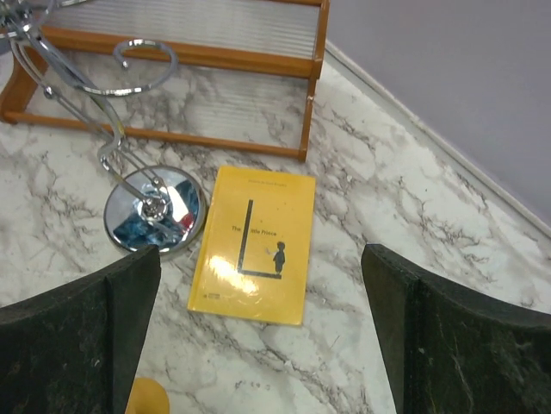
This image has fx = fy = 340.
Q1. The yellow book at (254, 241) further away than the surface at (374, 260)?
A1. Yes.

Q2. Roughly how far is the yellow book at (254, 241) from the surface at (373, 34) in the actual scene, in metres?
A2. 0.402 metres.

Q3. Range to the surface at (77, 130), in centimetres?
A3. 55.1 centimetres.

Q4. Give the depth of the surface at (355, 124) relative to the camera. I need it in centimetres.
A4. 57.5 centimetres.

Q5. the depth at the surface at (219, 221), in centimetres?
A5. 48.1 centimetres.

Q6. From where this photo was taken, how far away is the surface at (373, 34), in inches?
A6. 22.3 inches.

